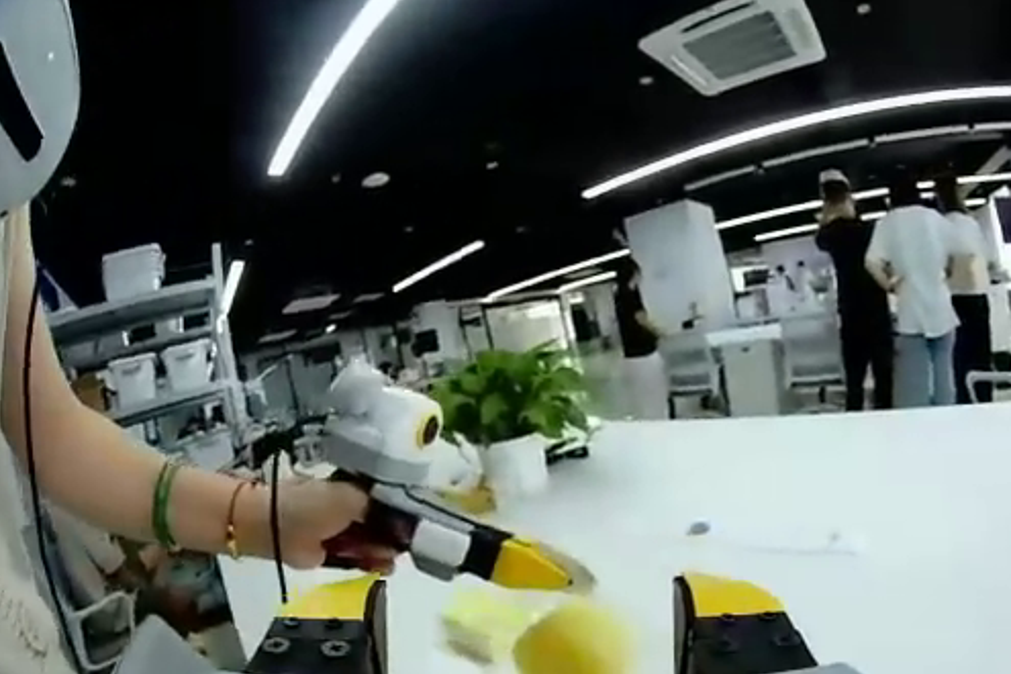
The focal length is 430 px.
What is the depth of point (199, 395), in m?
1.816
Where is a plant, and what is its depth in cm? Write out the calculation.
Location: (511, 395)
Edges: (503, 352), (514, 438)
Apparent span = sqrt((514 - 503)**2 + (438 - 352)**2) = 87 px
True span ~ 17.8 cm
Depth = focal length * true span / apparent span = 430 * 17.8 / 87 = 88.0 cm
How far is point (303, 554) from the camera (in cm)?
25.1
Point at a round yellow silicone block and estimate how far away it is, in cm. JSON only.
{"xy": [574, 656], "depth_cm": 22.6}
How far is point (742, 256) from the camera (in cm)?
557.0
